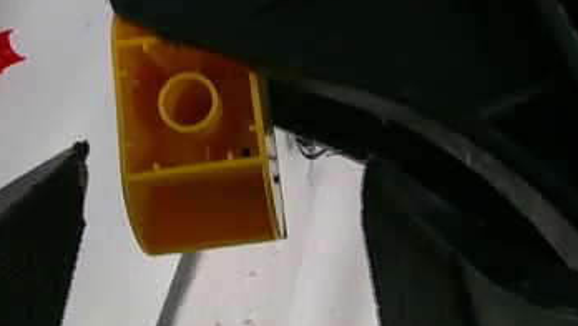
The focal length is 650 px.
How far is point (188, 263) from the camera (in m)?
0.415
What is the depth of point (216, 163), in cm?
13.7
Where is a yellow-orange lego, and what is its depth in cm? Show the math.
Location: (200, 170)
Endpoints: (121, 138), (266, 121)
Size in pixels = sqrt((266 - 121)**2 + (138 - 121)**2) = 146 px
True size ~ 3.2 cm
Depth = focal length * true size / size in pixels = 650 * 3.2 / 146 = 14.2 cm
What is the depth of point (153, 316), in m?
0.383
